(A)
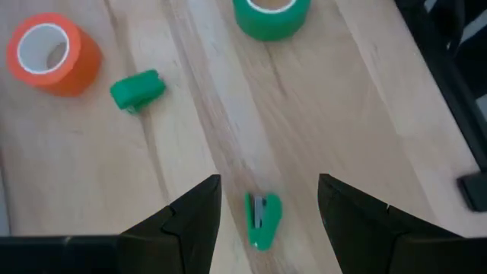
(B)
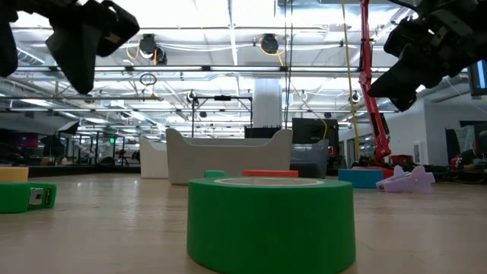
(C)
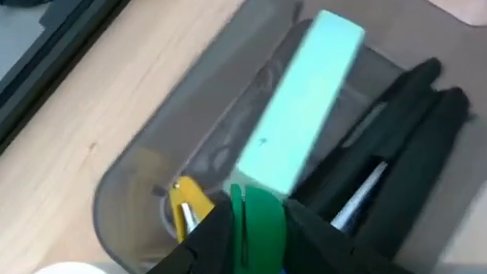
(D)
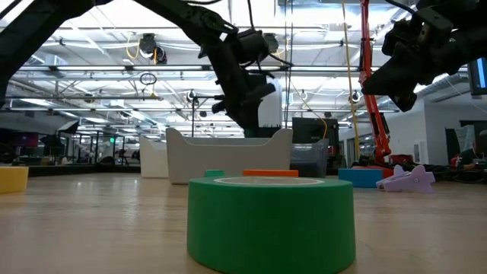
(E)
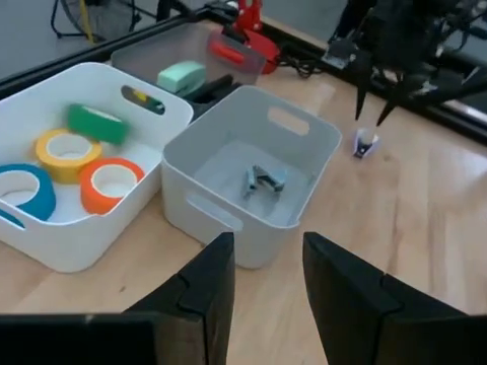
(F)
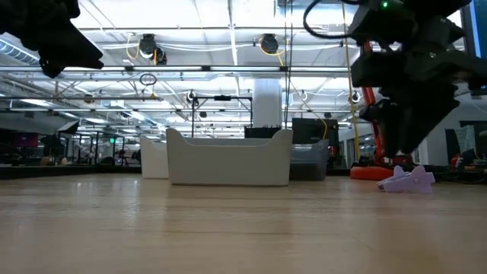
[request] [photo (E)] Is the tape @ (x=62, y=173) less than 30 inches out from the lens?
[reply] Yes.
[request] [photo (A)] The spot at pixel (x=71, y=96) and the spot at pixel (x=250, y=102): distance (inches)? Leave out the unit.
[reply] 6.2
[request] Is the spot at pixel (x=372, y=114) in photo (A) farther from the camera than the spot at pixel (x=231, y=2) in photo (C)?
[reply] No.
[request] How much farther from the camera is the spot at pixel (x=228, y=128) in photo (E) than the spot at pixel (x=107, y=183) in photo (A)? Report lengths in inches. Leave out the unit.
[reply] 8.9
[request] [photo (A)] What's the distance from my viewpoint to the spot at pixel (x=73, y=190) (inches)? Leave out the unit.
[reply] 7.9
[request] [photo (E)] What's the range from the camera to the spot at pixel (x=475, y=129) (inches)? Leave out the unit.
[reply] 26.4
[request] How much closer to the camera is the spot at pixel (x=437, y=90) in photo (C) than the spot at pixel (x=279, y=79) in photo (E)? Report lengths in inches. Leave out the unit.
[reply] 17.4
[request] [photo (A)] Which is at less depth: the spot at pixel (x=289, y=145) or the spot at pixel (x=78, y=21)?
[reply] spot at pixel (x=289, y=145)
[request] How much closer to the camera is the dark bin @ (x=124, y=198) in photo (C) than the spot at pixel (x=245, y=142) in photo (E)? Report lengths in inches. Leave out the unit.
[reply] 10.0
